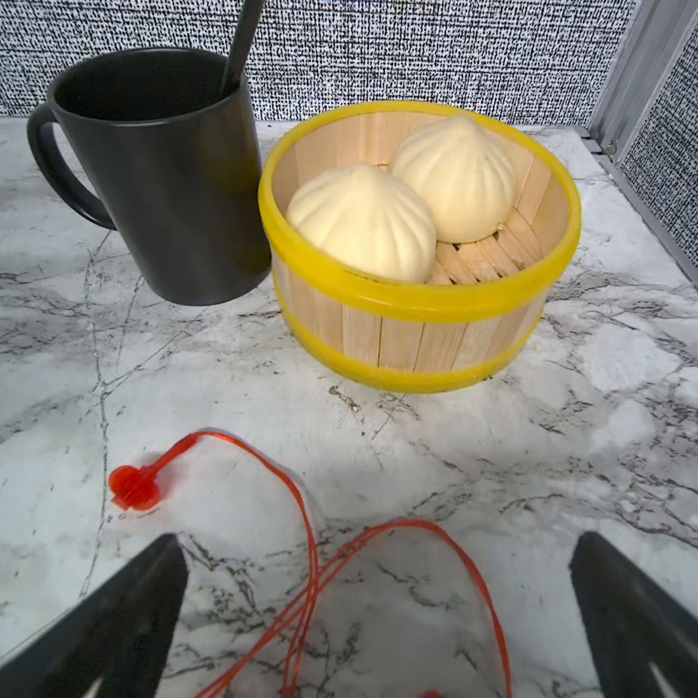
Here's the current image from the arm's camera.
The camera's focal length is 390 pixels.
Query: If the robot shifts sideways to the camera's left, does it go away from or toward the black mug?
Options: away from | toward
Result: toward
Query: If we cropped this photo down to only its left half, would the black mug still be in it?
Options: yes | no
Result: yes
